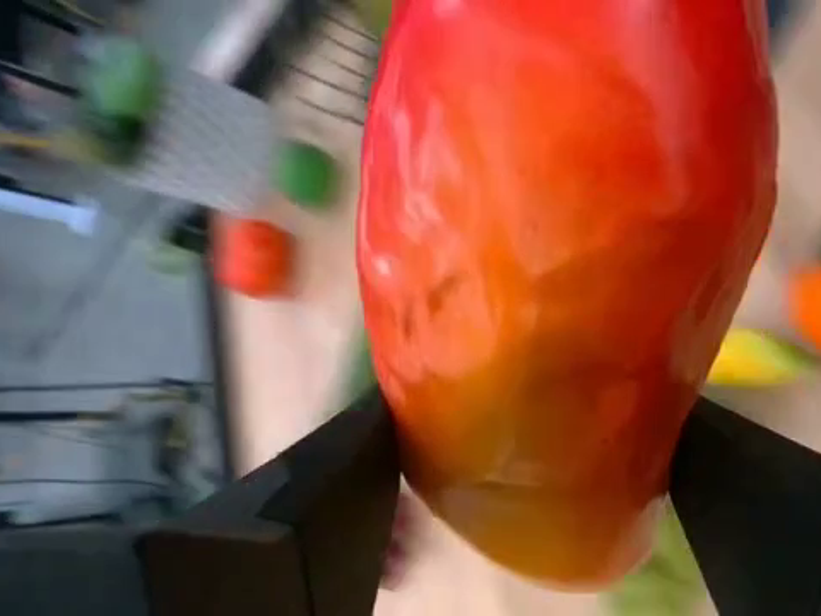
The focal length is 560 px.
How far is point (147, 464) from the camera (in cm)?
260.7
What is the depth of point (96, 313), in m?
3.533
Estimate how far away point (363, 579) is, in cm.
6.9
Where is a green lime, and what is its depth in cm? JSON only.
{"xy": [307, 173], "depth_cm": 50.0}
